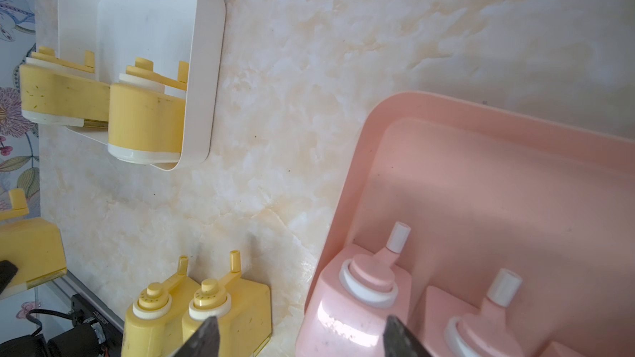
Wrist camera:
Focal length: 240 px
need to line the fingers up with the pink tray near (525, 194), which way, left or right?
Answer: Should be right.
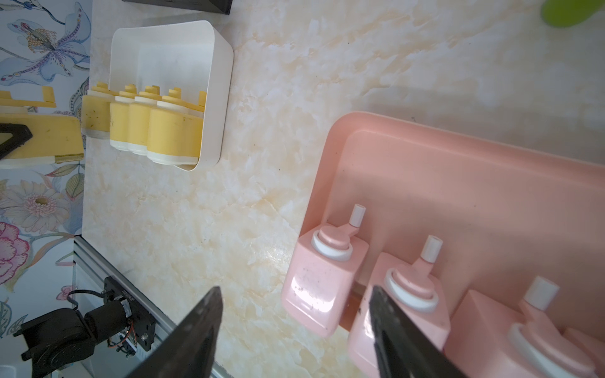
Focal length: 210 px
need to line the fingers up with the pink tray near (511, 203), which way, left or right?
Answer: Should be right.
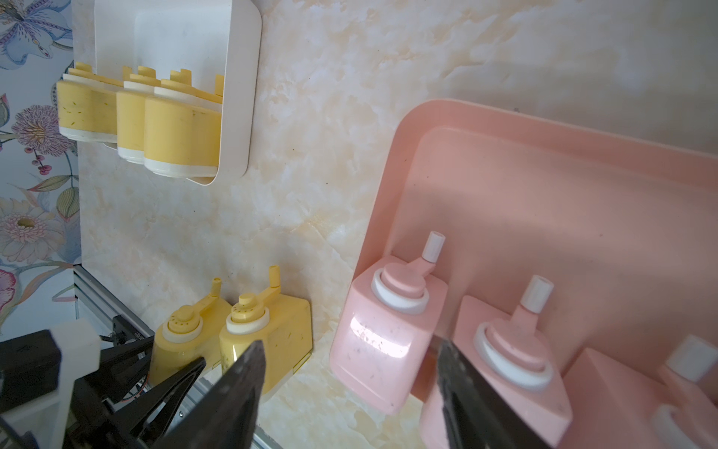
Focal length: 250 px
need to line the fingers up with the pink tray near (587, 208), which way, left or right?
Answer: Should be right.
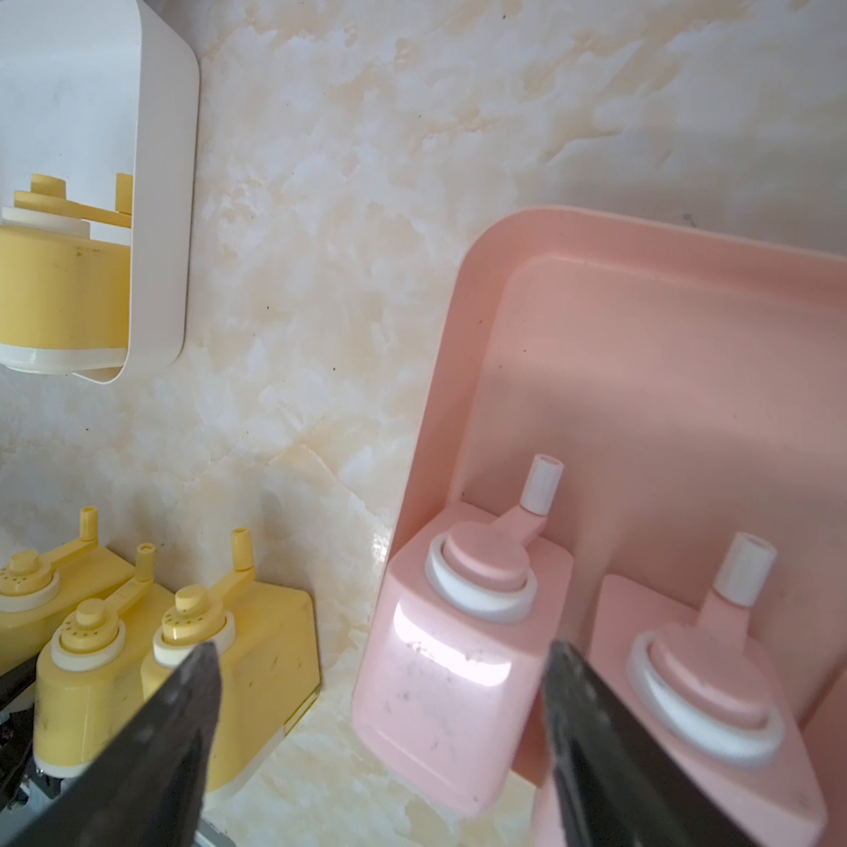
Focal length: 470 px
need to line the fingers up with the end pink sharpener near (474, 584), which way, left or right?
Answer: Should be right.
